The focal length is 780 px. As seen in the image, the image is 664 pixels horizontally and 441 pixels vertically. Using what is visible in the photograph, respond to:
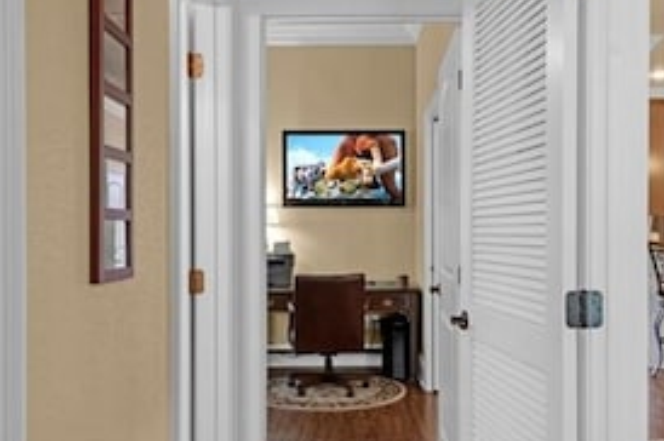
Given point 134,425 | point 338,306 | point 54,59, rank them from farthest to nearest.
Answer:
point 338,306
point 134,425
point 54,59

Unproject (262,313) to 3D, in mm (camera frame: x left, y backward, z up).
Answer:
(252, -2871, -348)

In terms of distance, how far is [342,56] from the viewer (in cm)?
679

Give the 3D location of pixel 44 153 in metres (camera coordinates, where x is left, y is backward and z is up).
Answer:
(0.43, -1.19, 0.10)

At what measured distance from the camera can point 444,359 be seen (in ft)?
12.9

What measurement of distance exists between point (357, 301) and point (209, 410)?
3.16 metres

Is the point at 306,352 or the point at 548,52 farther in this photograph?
the point at 306,352

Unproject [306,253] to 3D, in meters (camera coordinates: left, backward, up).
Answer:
(0.21, -6.79, -0.29)

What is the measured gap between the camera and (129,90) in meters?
1.61

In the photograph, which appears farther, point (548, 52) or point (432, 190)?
point (432, 190)

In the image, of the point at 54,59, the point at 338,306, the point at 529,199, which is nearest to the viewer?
the point at 54,59

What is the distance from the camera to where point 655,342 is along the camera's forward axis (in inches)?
265

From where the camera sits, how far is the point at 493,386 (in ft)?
7.52

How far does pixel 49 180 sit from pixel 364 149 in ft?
18.4

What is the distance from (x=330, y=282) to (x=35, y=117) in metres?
4.70

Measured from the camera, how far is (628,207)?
1.75 m

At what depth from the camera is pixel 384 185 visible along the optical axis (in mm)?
6725

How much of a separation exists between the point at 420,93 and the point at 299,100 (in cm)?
128

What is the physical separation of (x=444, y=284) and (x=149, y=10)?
229cm

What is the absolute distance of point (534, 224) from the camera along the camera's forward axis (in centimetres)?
198

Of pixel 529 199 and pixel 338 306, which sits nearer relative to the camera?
pixel 529 199

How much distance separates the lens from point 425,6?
109 inches

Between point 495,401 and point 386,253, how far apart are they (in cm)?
451
